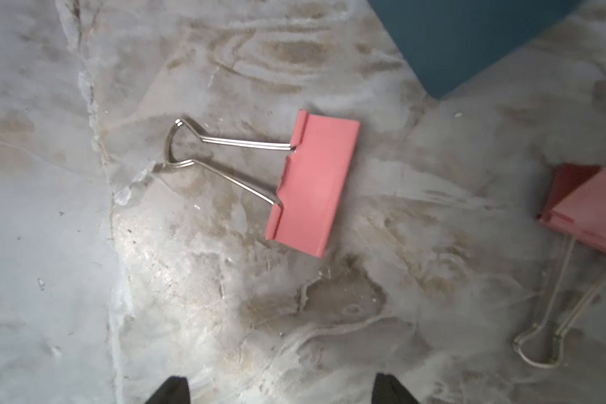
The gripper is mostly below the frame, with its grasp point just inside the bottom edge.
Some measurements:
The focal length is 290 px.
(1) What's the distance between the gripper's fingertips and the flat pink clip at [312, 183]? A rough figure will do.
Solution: It's 7 cm.
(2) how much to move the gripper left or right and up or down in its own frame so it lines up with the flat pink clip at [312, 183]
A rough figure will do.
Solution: It's 1 cm to the right and 5 cm up.
